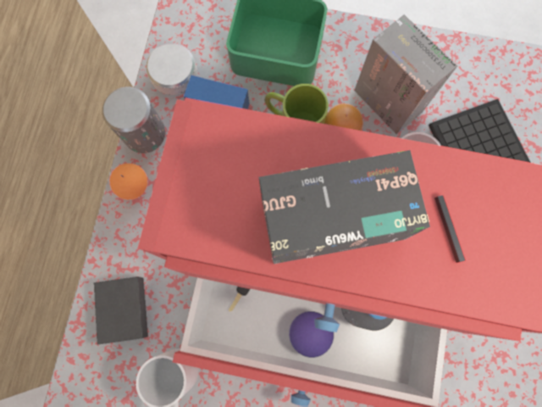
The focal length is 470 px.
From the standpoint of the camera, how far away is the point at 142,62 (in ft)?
2.773

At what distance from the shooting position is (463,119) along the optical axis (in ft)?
2.617

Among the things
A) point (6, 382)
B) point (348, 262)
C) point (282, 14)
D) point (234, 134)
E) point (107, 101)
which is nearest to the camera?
point (348, 262)

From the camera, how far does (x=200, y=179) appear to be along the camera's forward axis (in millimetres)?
450

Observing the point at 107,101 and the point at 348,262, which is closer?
the point at 348,262

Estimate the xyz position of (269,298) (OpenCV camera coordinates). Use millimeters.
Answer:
(-2, 150, 734)

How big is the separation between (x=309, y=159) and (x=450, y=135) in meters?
0.438

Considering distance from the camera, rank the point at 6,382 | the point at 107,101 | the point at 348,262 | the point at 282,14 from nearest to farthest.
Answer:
the point at 348,262 < the point at 107,101 < the point at 282,14 < the point at 6,382

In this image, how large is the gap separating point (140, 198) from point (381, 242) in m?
0.498

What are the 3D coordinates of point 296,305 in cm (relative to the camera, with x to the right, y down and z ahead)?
(4.1, 16.0, 73.2)

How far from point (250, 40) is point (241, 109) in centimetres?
43.5

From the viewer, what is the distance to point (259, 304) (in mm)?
733

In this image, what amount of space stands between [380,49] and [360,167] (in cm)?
36.3

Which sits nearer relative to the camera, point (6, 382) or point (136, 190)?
point (136, 190)

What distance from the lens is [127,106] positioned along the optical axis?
0.709m

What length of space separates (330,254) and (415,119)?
47.3 centimetres

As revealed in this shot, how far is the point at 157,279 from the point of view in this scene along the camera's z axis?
0.761 m

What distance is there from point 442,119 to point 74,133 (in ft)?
2.752

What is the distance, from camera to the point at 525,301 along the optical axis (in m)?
0.423

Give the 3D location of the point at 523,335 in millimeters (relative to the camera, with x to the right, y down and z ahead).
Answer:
(400, 209, 737)

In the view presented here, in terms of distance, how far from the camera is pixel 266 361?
2.042 feet

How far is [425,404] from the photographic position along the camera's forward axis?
595 mm

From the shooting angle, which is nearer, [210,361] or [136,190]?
[210,361]
